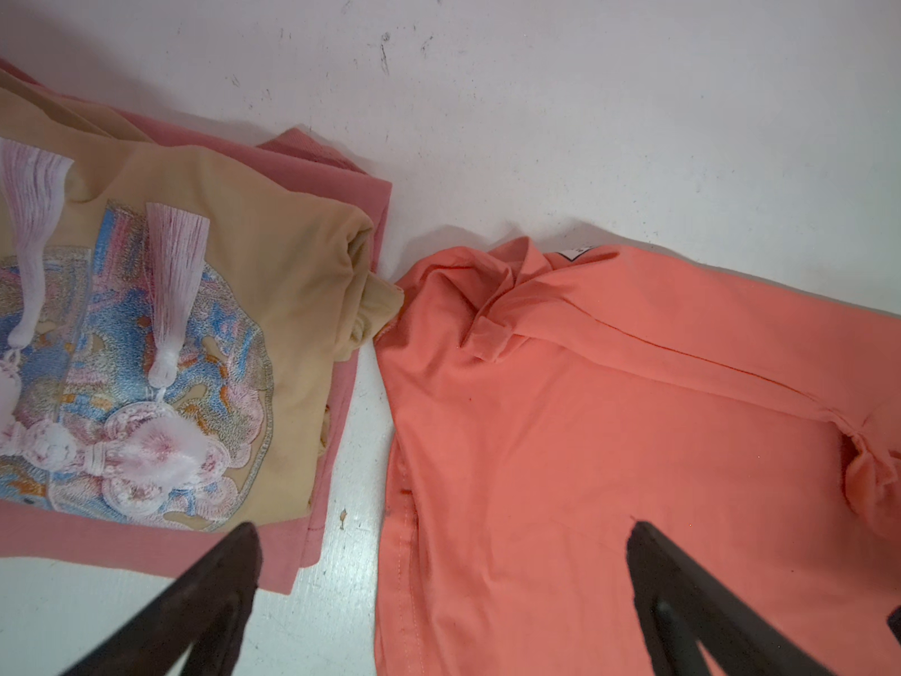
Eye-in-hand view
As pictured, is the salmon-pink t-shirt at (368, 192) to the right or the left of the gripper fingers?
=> left
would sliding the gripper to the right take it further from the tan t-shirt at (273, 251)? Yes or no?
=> yes
